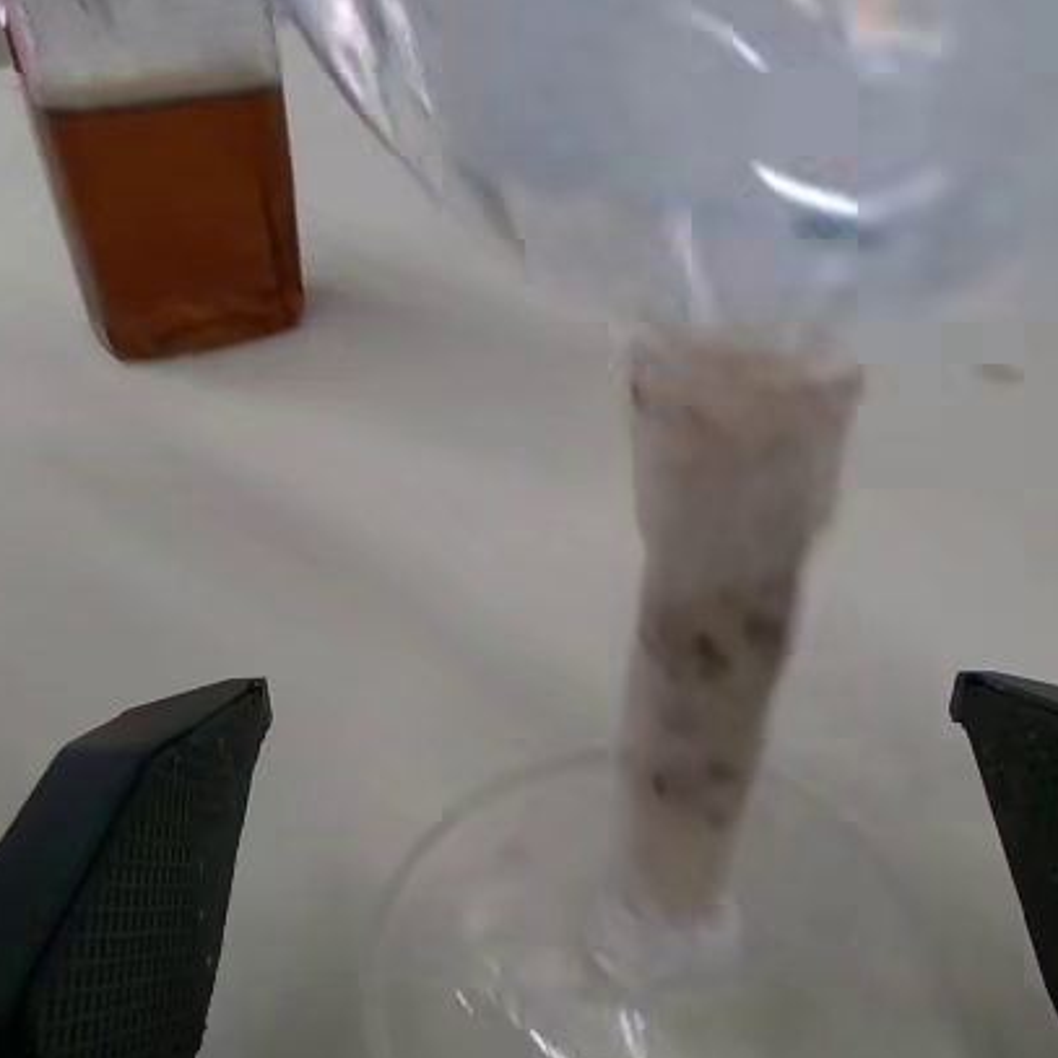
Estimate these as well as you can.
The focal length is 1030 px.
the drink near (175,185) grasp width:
0.055 m
